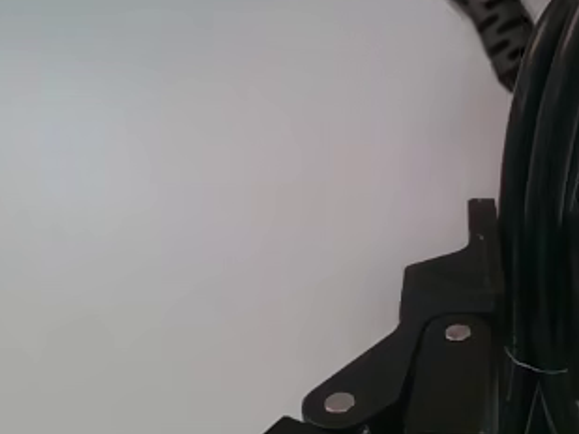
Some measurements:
- Guess how far the surface at 38,60 is from the lens. Reply in plain English.
- The distance between the lens and the surface at 38,60 is 306 millimeters.
- What is the depth separation between the surface at 540,309 and the surface at 325,19, the farther of the two? Reply in plain English.
- Along the optical axis, the surface at 325,19 lies beyond the surface at 540,309 by 130 millimeters.
- how far away is the surface at 182,0 from the camera in this shot
Reply in plain English.
- The surface at 182,0 is at a depth of 288 millimeters.
